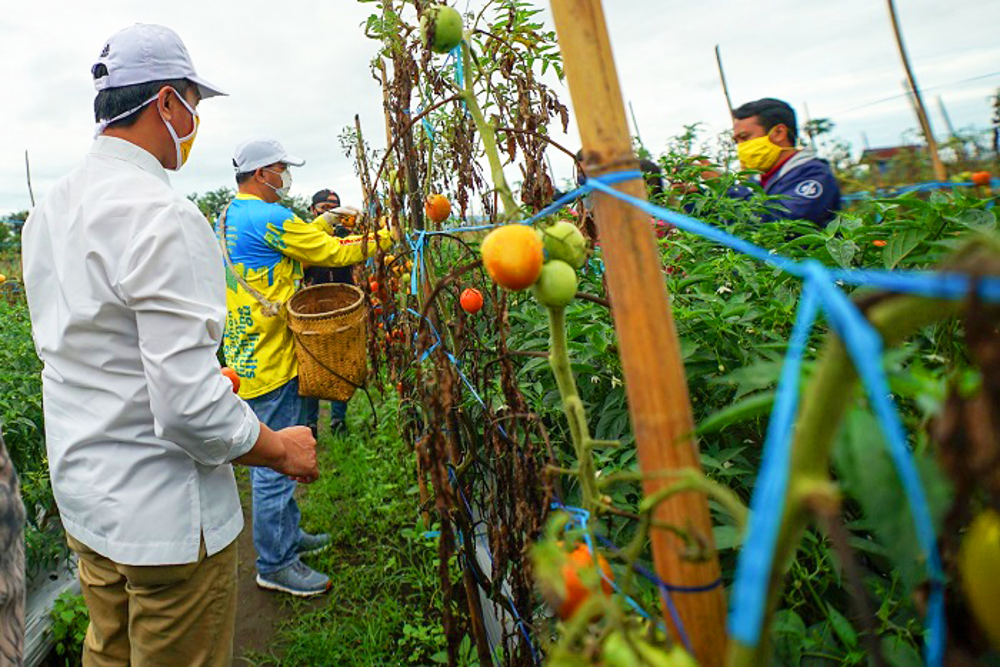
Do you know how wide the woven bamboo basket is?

0.19m.

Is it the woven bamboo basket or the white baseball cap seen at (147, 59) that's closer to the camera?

The white baseball cap.

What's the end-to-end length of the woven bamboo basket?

0.32m.

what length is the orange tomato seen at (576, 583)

0.07m.

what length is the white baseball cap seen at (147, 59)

0.23m.

